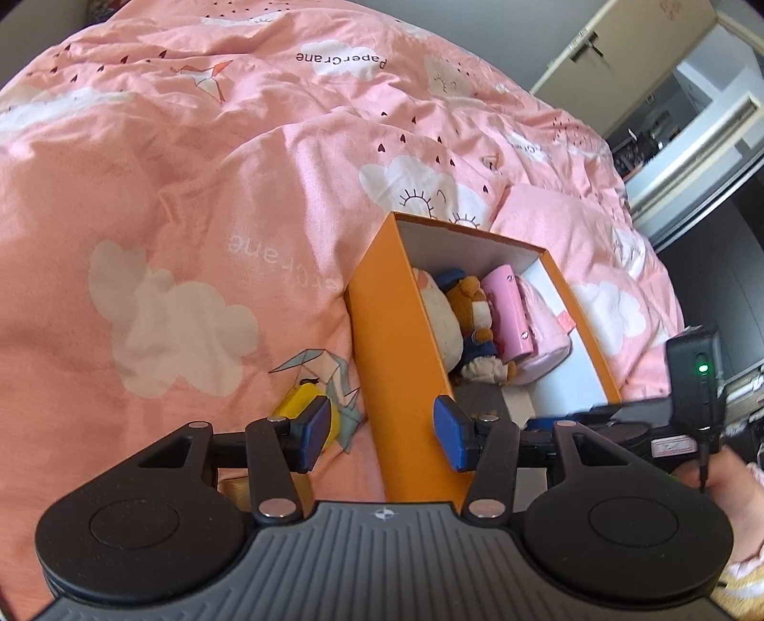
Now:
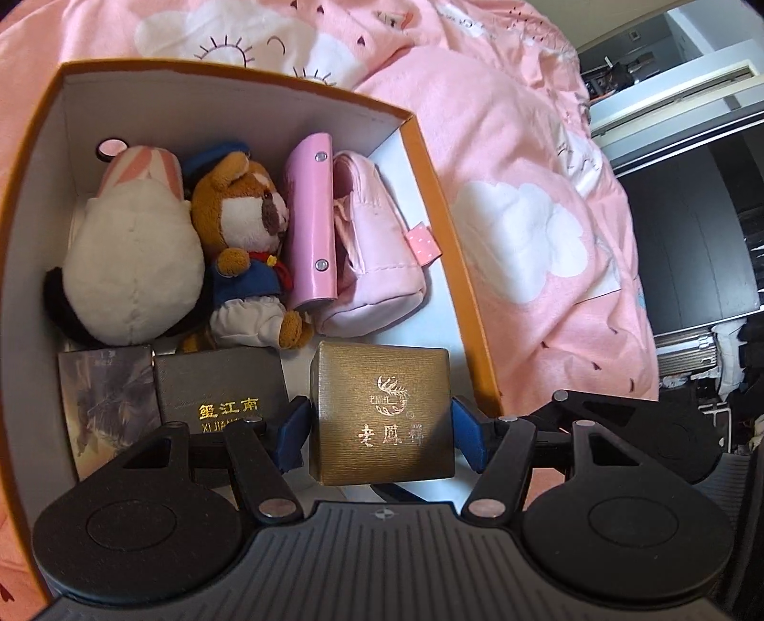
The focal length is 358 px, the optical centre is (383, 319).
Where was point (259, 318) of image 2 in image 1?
[494, 366]
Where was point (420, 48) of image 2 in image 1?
[517, 187]
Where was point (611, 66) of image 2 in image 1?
[636, 138]
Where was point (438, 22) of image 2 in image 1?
[515, 155]
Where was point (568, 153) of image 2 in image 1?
[620, 247]
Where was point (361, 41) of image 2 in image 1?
[485, 189]
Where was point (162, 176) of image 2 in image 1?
[436, 287]
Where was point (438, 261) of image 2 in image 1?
[574, 330]
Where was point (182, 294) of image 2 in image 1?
[457, 353]
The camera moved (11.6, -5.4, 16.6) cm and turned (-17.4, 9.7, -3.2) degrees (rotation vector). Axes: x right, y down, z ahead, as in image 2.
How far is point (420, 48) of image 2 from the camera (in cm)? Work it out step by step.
In image 1: (517, 187)
Lens distortion: too large to triangulate
Depth by eye: about 34.3 cm
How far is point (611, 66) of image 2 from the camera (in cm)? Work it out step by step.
In image 1: (636, 138)
Lens distortion: too large to triangulate
Depth by eye: about 280.6 cm
